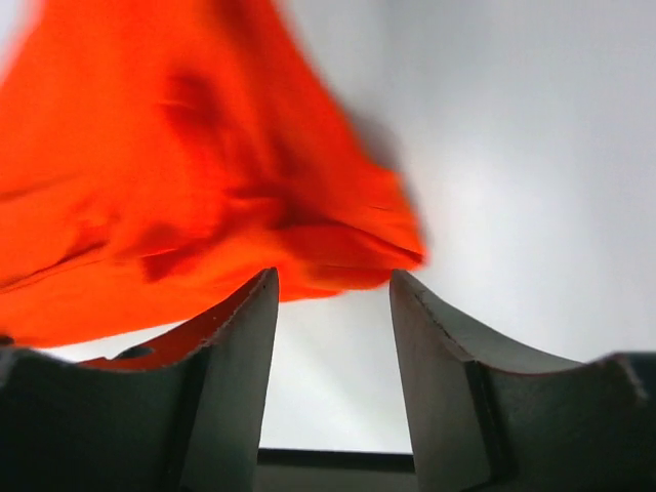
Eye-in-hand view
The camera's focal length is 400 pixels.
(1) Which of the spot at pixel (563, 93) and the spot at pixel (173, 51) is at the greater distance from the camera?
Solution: The spot at pixel (173, 51).
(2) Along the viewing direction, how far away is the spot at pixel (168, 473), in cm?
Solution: Approximately 6.3 cm.
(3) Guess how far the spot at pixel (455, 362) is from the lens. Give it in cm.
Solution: Approximately 7.2 cm.
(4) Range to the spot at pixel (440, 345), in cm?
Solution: Approximately 8.2 cm.
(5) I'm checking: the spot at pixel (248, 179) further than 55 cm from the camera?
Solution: Nope.
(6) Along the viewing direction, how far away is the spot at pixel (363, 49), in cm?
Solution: Approximately 20.5 cm.
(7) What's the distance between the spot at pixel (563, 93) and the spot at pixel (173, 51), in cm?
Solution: Approximately 20.8 cm.
